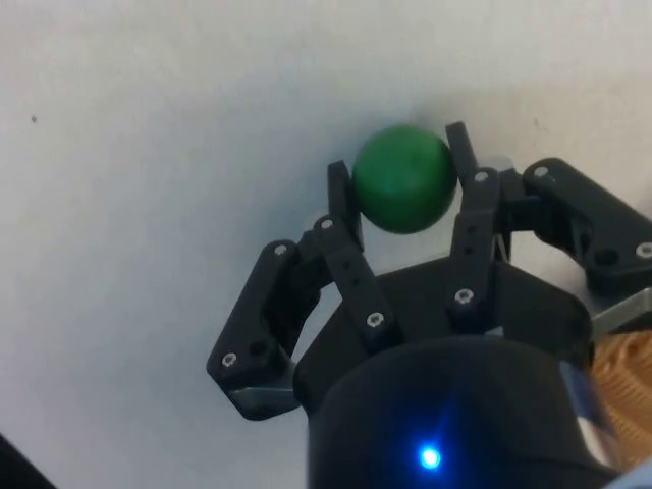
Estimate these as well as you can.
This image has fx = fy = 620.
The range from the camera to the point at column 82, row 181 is 31.2 cm.
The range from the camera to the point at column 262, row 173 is 30.2 cm.
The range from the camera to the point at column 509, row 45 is 25.5 cm.
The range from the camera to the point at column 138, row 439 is 44.9 cm.
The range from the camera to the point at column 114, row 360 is 39.6 cm.
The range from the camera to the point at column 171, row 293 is 35.7 cm.
